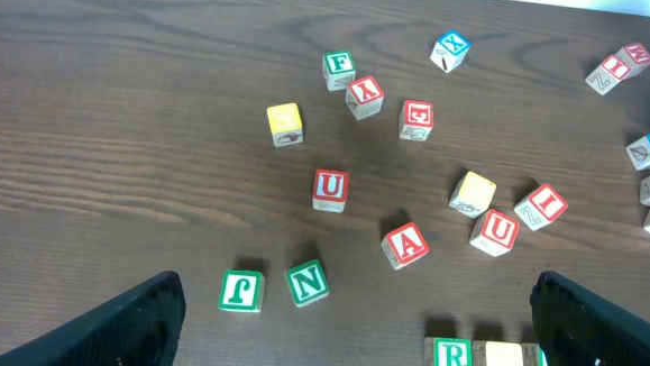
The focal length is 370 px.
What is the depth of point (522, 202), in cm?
35.8
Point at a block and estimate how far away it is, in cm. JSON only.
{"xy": [405, 248], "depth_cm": 31.7}
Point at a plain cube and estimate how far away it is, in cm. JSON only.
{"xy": [470, 199], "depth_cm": 34.4}
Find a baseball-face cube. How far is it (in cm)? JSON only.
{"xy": [364, 97], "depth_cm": 38.0}
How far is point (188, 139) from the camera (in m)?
0.37
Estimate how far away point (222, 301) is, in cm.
28.5
